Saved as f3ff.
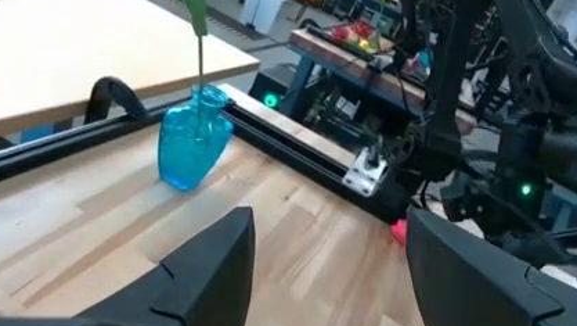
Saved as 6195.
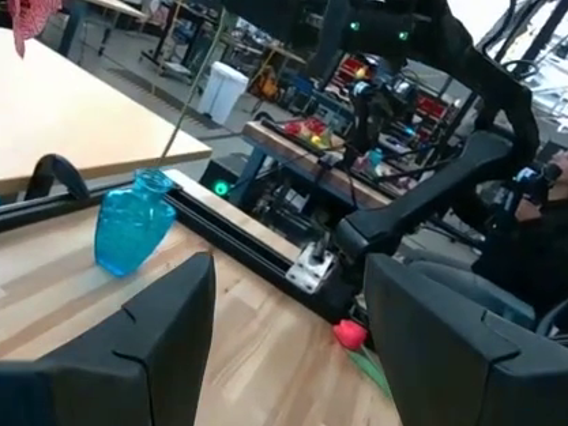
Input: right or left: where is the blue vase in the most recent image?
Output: left
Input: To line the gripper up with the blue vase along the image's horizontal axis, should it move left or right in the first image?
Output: left
